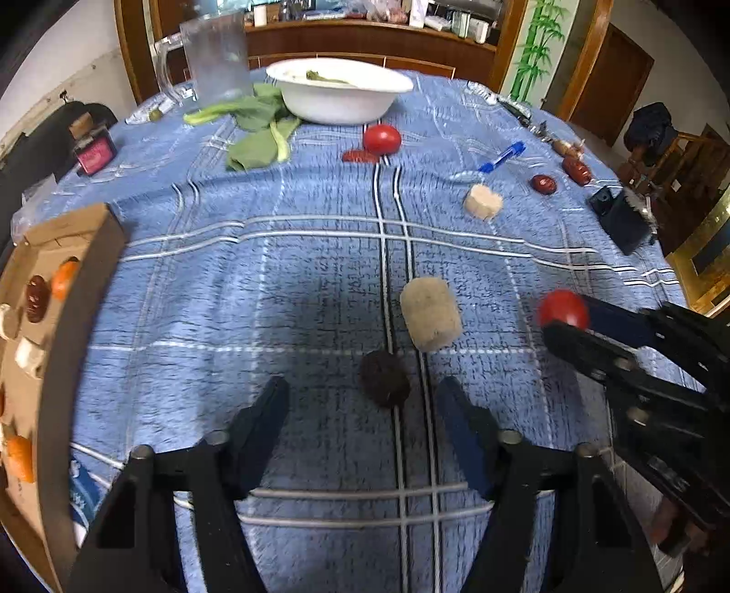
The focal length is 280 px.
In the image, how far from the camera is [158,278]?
0.148 metres

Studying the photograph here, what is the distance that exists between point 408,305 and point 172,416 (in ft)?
0.437

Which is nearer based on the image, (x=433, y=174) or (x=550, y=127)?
(x=433, y=174)

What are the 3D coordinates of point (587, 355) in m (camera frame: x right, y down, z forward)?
(0.099, 0.021, 0.093)

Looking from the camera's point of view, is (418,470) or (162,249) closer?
(418,470)

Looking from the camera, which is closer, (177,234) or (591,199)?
(177,234)

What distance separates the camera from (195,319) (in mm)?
136

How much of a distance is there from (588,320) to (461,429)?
10.0 centimetres

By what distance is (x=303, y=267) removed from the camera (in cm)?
15.7

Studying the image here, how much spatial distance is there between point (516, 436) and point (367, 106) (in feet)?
0.891

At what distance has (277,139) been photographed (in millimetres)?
210

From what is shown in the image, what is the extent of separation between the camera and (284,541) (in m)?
0.090

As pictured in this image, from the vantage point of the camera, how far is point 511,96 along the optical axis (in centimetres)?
66.9

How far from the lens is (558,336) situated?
0.111m

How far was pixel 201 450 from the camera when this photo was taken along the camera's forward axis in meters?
0.063

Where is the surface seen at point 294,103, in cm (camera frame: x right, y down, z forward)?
(-6.6, -19.5, 21.1)

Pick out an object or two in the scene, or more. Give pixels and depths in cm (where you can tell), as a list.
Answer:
- beige chunk [431,314]: 12.6 cm
- dark round fruit [385,379]: 12.1 cm
- cardboard box [91,255]

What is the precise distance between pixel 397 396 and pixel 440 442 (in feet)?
0.108
